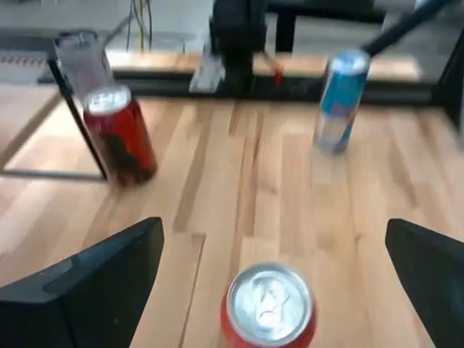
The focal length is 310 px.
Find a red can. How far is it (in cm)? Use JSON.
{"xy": [112, 111], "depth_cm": 34.5}
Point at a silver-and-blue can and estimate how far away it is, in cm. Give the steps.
Location: (348, 66)
Edges: (326, 150), (353, 49)
Size in pixels = √((353 - 326)² + (150 - 49)²) = 105 px
True size ≈ 14.1 cm
Distance from the camera = focal length · true size / size in pixels = 310 · 14.1 / 105 = 41.6 cm
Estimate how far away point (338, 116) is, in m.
0.424
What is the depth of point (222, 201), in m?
0.411
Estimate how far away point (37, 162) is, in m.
0.465
